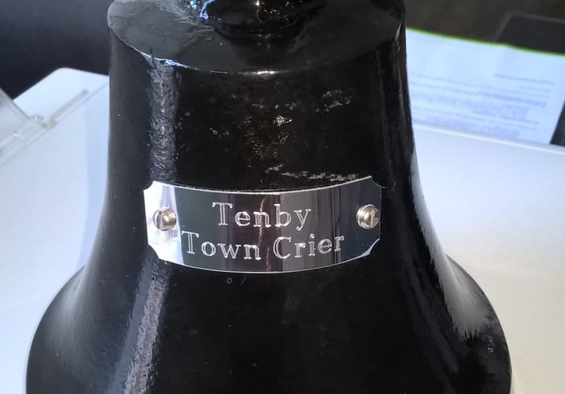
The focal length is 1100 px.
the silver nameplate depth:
32.7 cm
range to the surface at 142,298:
35.6 cm
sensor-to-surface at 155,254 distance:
34.7 cm
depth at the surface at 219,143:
32.3 cm
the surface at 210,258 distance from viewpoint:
33.4 cm
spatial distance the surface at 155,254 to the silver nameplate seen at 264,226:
4.1 cm
